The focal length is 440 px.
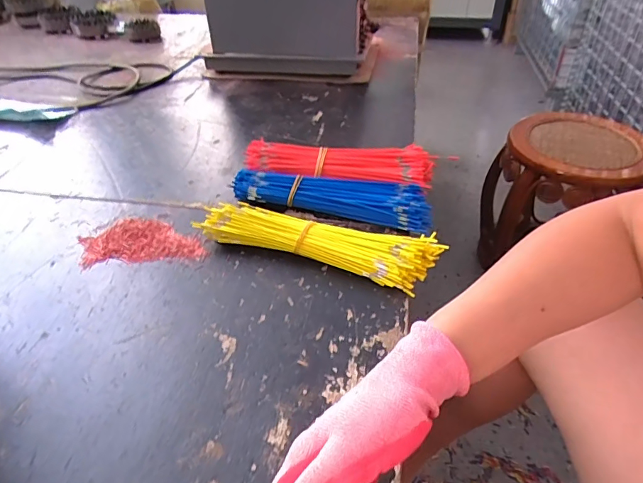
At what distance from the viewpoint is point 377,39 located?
1.066m

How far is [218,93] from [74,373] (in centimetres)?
62.2

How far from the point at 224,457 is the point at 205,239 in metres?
0.256

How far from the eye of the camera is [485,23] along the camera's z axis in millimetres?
2444

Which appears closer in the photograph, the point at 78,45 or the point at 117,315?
the point at 117,315

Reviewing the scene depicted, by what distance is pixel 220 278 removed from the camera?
47.9 centimetres

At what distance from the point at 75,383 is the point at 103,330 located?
0.057 m

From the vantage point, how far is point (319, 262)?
0.488m

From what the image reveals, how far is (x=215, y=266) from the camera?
493 mm

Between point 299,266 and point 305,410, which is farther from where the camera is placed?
point 299,266

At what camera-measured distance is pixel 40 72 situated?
93.7 cm

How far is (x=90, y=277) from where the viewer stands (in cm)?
48.7

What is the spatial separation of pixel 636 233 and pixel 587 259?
0.036m

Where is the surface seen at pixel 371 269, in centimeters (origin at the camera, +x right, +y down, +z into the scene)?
(5.2, 2.9, 45.8)

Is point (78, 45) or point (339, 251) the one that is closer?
point (339, 251)

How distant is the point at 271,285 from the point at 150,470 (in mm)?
199

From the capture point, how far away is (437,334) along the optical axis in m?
0.270

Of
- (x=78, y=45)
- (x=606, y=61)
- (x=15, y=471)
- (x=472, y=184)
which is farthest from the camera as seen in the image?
(x=472, y=184)

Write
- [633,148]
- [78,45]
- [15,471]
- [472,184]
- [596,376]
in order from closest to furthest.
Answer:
[15,471] → [596,376] → [633,148] → [78,45] → [472,184]

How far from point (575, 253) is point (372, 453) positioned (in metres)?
0.195

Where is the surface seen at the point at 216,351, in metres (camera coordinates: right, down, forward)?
(-0.097, 0.101, 0.408)

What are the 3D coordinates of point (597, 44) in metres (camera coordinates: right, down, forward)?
(0.811, -0.579, 1.299)

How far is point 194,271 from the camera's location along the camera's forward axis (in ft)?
1.603
